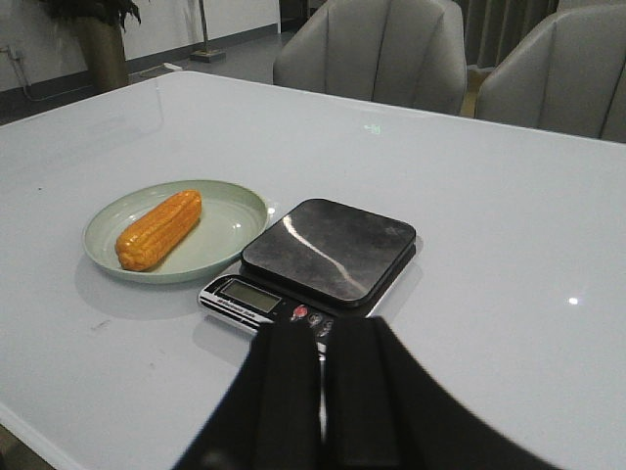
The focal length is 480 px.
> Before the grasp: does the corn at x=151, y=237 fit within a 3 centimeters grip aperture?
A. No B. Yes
A
